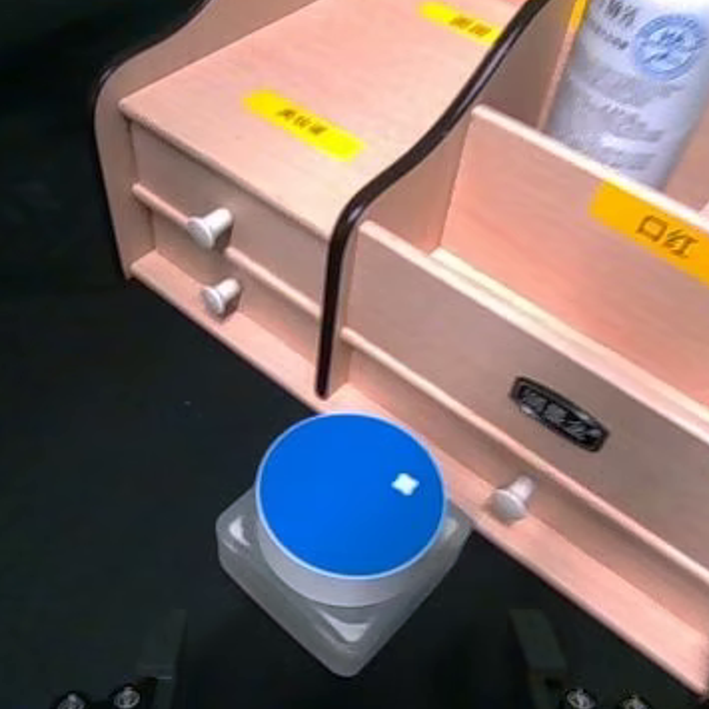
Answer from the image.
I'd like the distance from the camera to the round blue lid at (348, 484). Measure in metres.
~0.22 metres.
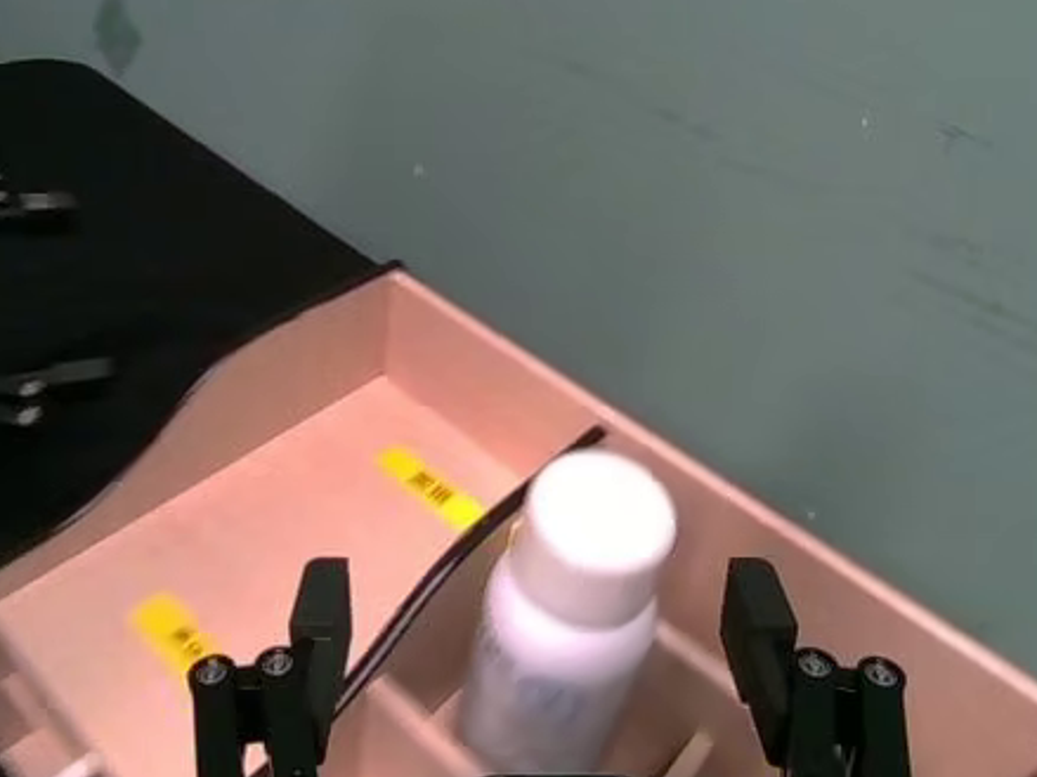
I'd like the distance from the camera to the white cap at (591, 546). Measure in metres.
~0.21 metres.
